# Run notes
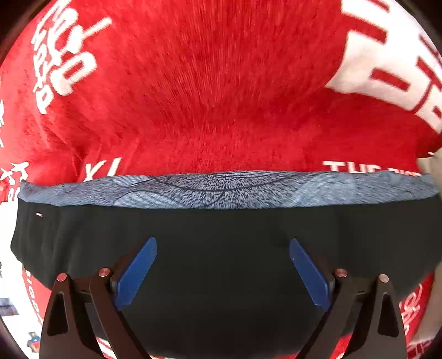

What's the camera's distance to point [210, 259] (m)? approx. 0.137 m
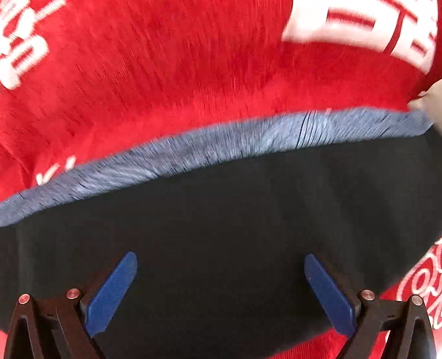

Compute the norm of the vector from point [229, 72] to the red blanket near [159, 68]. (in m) approx. 0.048 m
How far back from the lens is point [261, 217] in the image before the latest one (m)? approx. 0.146 m
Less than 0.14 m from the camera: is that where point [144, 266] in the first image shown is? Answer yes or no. yes
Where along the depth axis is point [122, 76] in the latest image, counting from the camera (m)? approx. 0.108 m
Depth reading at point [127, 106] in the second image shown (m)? approx. 0.132 m
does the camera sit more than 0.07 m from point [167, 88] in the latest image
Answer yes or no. yes
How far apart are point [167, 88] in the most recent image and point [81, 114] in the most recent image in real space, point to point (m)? approx. 0.071 m
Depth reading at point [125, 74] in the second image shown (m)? approx. 0.108 m
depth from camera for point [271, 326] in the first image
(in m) approx. 0.107 m
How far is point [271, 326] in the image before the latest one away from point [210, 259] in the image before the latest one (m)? approx. 0.085 m
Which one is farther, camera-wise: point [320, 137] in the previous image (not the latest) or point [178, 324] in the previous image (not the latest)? point [320, 137] in the previous image (not the latest)
